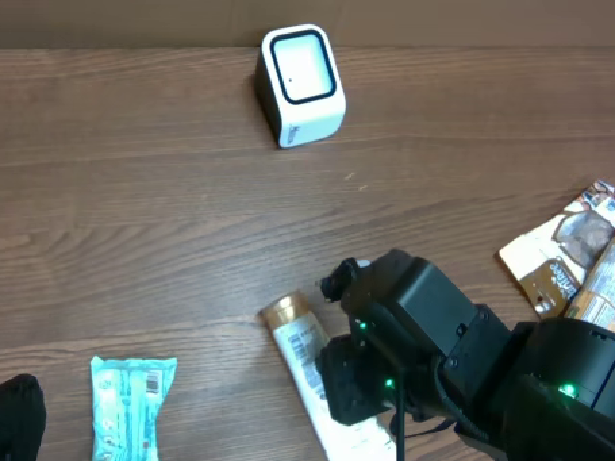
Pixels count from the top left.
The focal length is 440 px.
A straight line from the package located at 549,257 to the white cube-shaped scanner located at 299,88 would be 40 cm long.
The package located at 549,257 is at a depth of 58 cm.
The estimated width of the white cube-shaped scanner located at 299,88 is 10 cm.
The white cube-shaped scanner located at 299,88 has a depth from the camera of 53 cm.
